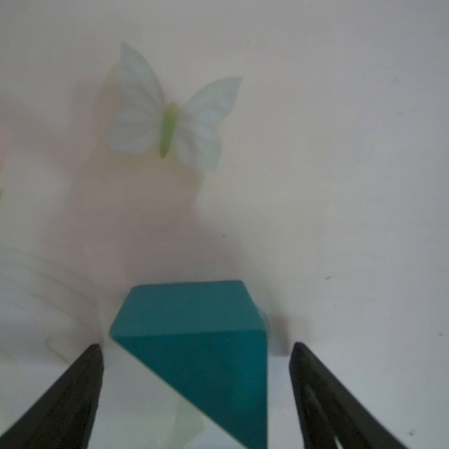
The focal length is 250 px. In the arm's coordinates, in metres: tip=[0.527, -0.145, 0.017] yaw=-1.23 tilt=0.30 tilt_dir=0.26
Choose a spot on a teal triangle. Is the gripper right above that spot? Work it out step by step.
Teal triangle: pixel (198, 334)
Where the gripper would land: (199, 359)
Gap right in the picture ≈ -0.001 m
Gap up in the picture ≈ 0.024 m
Picture right, in the arm's axes = (cos(yaw), sin(yaw)) = (cos(-1.23), sin(-1.23)) = (0.334, -0.942)
Picture up, in the arm's axes = (-sin(yaw), cos(yaw)) = (0.942, 0.334)
Move = gap right × picture right + gap up × picture up = -0.001 × (0.334, -0.942) + 0.024 × (0.942, 0.334) = (0.022, 0.009) m
Target = tip + move = (0.527, -0.145) + (0.022, 0.009) = (0.549, -0.136) m
Length of the move = √(0.022² + 0.009²) = 0.024 m
Lined up (within 0.02 m)? 0.024 ≥ 0.02, so no
